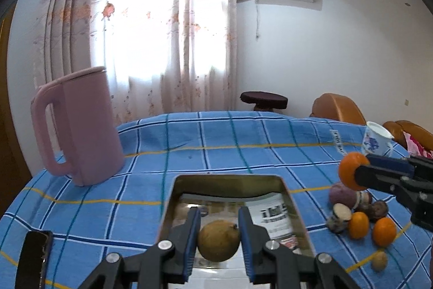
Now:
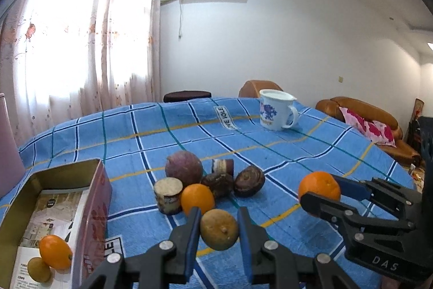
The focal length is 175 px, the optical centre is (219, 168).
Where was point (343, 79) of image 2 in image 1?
[408, 102]
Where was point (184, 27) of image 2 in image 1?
[261, 28]
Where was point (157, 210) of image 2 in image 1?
[327, 229]
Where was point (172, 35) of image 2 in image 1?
[248, 34]
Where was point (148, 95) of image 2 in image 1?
[225, 91]
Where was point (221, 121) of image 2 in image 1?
[335, 145]
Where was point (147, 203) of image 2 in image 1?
[317, 222]
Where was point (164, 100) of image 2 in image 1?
[241, 98]
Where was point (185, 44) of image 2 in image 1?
[261, 45]
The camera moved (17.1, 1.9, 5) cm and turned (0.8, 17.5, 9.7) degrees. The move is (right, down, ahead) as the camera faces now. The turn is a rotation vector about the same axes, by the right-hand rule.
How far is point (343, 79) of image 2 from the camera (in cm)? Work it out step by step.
Same point in image 1: (408, 102)
Lens distortion: too large to triangulate
Depth by eye ≈ 206.7 cm
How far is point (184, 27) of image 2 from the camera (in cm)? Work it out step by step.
Same point in image 1: (261, 28)
Lens distortion: too large to triangulate
Depth by eye ≈ 186.1 cm
